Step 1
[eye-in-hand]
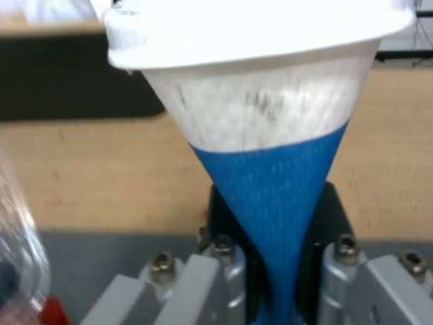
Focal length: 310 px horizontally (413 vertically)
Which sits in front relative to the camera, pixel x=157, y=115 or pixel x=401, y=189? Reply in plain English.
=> That would be pixel x=401, y=189.
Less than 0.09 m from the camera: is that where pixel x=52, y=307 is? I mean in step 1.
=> Nope.
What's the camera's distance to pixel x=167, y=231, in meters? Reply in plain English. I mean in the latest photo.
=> Close to 0.224 m.
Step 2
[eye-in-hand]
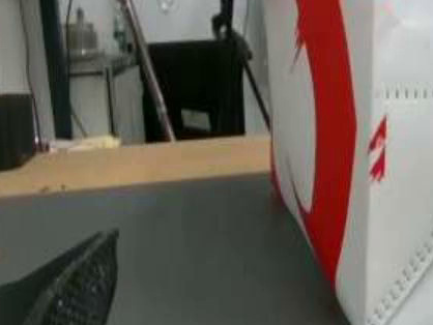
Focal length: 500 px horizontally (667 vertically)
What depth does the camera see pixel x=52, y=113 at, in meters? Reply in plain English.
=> That's 1.404 m.
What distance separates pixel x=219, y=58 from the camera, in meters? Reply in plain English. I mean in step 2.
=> Its depth is about 2.589 m.
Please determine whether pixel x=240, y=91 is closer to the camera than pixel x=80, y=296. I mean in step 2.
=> Nope.
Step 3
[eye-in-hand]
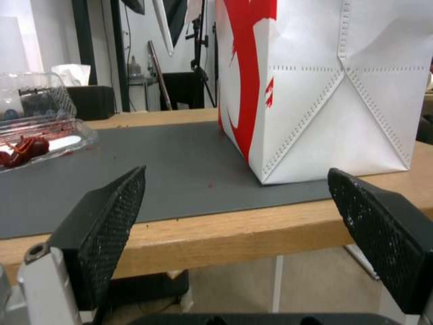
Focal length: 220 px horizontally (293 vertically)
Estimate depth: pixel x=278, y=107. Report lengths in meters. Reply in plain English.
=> It's roughly 0.224 m from the lens.
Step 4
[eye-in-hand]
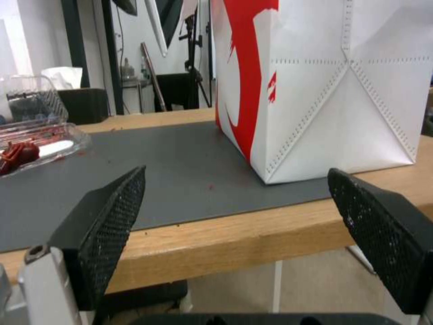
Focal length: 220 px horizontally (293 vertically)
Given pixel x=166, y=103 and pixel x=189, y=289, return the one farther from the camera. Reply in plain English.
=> That would be pixel x=166, y=103.
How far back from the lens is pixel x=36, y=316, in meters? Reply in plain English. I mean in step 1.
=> 0.163 m from the camera.
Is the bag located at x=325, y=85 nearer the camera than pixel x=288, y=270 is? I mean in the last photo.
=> Yep.
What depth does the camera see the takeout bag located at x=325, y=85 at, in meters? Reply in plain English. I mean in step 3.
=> Roughly 0.224 m.
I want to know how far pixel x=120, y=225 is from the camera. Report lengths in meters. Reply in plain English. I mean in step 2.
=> 0.476 m.
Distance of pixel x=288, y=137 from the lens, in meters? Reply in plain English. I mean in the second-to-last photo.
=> 0.231 m from the camera.
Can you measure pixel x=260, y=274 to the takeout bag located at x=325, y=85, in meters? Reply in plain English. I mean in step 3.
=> 1.199 m
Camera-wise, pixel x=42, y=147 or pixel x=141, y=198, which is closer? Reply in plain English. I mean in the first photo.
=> The closer one is pixel x=141, y=198.
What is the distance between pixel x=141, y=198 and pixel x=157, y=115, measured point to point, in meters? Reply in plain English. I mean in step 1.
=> Close to 0.106 m.
